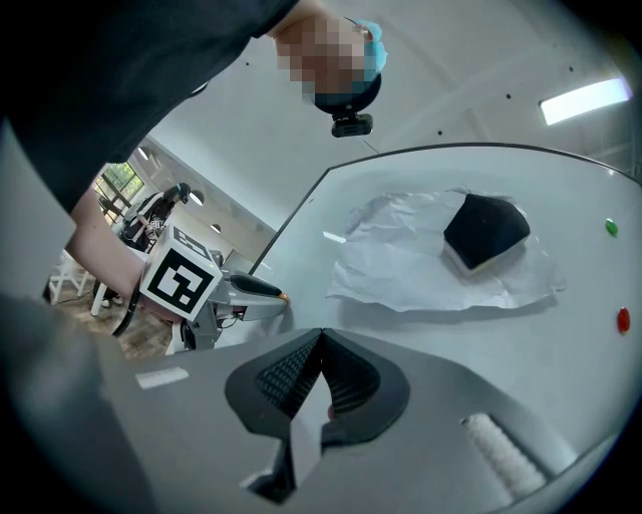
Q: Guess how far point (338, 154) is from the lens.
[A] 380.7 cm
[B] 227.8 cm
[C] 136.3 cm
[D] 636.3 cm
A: [B] 227.8 cm
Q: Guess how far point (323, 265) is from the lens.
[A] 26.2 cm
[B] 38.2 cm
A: [A] 26.2 cm
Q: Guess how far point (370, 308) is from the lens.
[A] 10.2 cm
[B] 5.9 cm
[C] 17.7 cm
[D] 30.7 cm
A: [C] 17.7 cm
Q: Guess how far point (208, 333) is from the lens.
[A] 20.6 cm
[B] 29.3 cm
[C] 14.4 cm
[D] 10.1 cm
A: [C] 14.4 cm
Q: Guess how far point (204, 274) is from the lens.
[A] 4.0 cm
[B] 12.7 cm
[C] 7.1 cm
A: [B] 12.7 cm
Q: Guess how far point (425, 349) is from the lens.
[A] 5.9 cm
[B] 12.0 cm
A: [B] 12.0 cm
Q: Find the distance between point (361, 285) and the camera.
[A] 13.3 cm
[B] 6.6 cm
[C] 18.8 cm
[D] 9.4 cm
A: [C] 18.8 cm
